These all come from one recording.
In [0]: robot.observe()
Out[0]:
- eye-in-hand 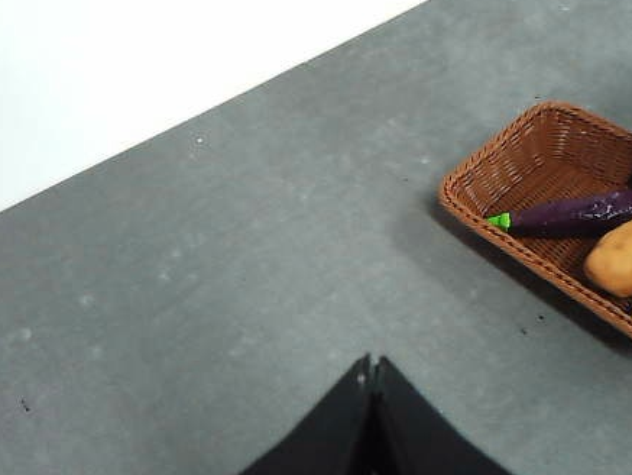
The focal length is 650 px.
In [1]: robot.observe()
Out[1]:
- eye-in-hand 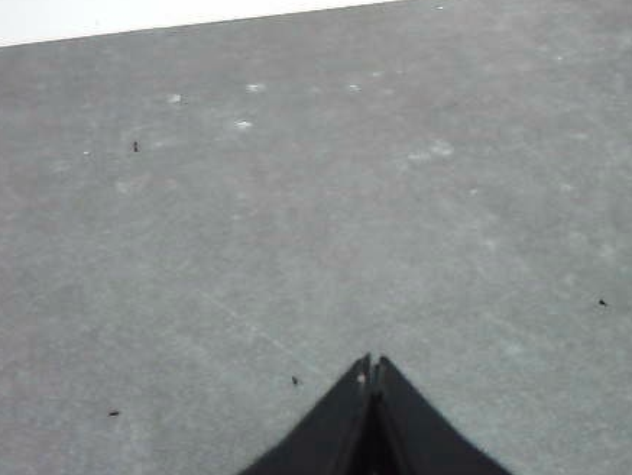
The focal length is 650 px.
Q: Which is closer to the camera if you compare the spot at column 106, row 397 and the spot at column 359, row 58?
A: The spot at column 106, row 397.
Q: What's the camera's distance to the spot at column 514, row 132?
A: Around 452 millimetres.
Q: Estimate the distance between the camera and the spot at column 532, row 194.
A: Around 382 millimetres.
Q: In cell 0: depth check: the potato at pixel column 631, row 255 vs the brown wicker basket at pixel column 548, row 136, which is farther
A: The brown wicker basket.
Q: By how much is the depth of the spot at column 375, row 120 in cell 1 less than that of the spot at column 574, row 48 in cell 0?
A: 427 millimetres.
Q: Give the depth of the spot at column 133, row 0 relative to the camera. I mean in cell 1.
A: Around 702 millimetres.
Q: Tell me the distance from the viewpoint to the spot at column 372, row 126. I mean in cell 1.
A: Around 477 millimetres.
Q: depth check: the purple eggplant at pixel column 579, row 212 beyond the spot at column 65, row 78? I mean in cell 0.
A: No.
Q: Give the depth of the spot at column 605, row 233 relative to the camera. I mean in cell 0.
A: Around 642 millimetres.
